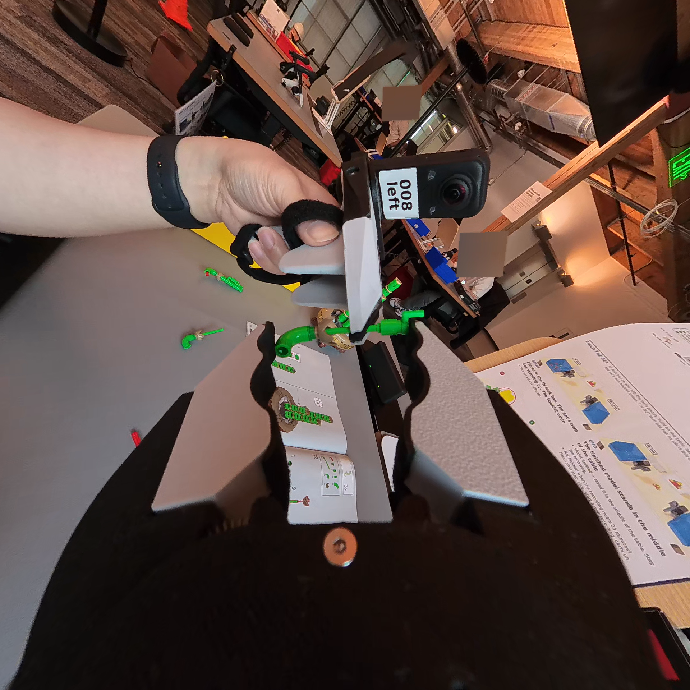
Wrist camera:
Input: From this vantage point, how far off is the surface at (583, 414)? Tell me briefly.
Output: Somewhere near 388 millimetres.
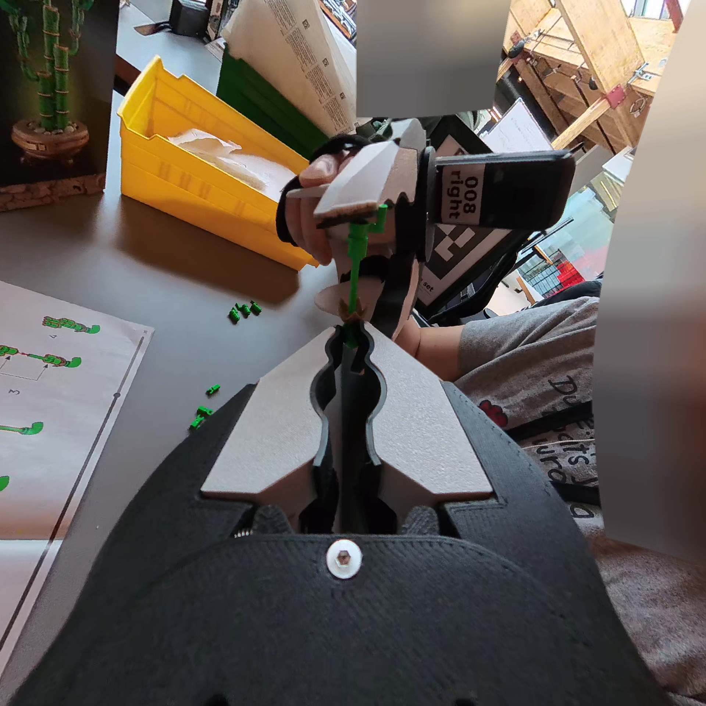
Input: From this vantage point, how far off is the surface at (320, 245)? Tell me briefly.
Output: Somewhere near 221 millimetres.
